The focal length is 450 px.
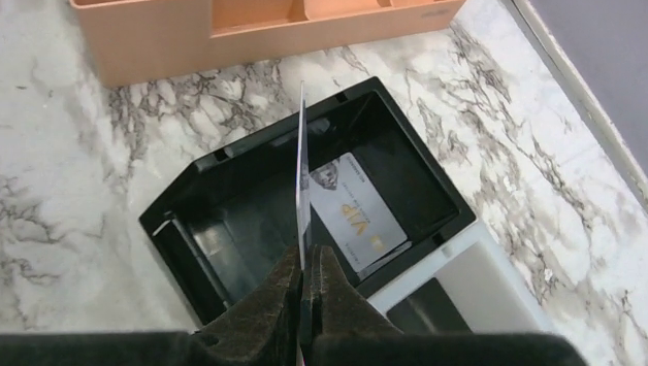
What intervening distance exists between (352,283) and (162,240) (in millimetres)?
138

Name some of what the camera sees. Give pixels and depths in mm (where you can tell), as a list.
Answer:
- white tray (498, 289): 299 mm
- black tray (199, 227)
- credit card (301, 168)

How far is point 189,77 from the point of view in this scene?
36.3 cm

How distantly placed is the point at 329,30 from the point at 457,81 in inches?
5.43

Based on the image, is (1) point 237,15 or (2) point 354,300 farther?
(1) point 237,15

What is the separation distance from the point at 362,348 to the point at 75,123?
353 mm

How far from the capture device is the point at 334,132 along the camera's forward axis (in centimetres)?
32.5

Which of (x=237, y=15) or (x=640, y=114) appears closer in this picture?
(x=237, y=15)

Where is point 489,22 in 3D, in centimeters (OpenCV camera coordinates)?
(17.5, -16.9, 47.3)

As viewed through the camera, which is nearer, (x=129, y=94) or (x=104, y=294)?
(x=104, y=294)

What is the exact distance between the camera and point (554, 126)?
1.458 ft

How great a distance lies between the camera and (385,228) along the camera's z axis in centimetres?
35.4

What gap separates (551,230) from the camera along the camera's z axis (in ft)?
1.312

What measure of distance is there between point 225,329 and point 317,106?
22.4cm

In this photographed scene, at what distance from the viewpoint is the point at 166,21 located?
0.983ft

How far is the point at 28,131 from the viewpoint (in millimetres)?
318

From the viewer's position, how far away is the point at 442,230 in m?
0.282

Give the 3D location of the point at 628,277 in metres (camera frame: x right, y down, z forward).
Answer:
(0.282, 0.088, 0.403)
